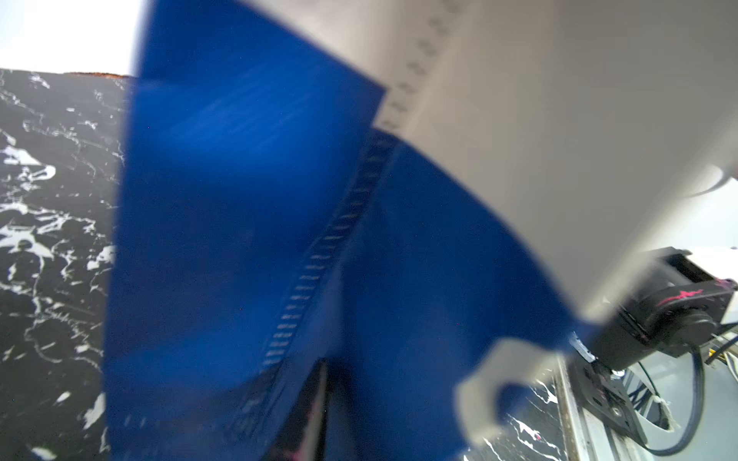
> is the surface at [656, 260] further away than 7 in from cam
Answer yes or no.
Yes.
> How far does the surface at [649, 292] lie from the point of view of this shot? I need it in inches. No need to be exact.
Approximately 11 in.
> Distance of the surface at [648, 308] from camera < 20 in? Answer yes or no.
Yes.
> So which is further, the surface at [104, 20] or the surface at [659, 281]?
The surface at [104, 20].
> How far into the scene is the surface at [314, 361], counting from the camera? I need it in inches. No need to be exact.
Approximately 3 in.
